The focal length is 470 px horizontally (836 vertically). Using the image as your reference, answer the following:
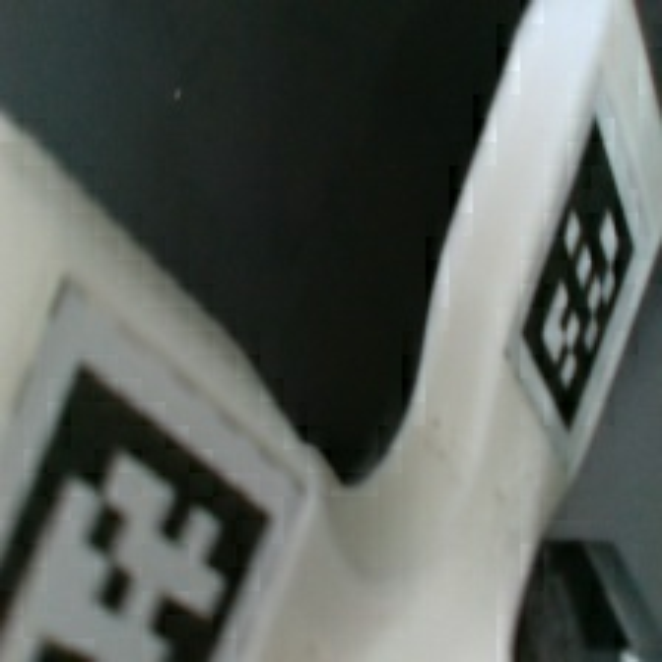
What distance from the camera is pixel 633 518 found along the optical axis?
0.334 feet

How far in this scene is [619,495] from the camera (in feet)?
0.330

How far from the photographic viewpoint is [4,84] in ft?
0.259

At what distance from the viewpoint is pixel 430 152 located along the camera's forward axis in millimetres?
83

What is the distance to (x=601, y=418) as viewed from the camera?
0.096m

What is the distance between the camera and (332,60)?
3.13 inches

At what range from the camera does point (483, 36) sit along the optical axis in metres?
0.079

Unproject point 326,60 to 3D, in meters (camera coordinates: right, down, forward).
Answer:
(-0.002, -0.025, 0.079)

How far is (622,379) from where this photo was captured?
0.094m

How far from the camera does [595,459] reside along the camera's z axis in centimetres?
9.8
